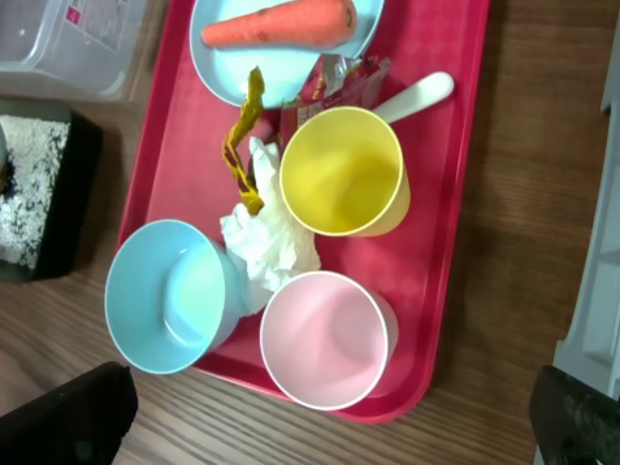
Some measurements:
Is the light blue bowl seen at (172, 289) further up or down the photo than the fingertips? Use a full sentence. In the photo, the light blue bowl seen at (172, 289) appears further up.
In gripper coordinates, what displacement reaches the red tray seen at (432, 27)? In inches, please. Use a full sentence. Using the gripper's own axes, the move from the fingertips to the red tray seen at (432, 27) is 3 in right, 3 in up and 11 in forward.
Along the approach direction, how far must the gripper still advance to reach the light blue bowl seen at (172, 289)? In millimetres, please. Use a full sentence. In the gripper's forward direction, the gap from the tips to the light blue bowl seen at (172, 289) measures 249 mm.
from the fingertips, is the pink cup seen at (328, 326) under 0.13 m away no
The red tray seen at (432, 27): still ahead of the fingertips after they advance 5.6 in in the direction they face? yes
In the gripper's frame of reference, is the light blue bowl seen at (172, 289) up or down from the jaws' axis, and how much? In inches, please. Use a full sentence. The TCP, moving up or down in gripper coordinates to center on the light blue bowl seen at (172, 289), needs to go 5 in down.
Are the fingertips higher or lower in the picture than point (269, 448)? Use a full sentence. The fingertips are higher in the picture.
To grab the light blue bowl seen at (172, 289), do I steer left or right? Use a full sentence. The side of the gripper that the light blue bowl seen at (172, 289) is on is the left.
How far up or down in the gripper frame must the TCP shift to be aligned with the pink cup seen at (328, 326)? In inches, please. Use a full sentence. The TCP, moving up or down in the gripper frame to center on the pink cup seen at (328, 326), needs to go 5 in down.
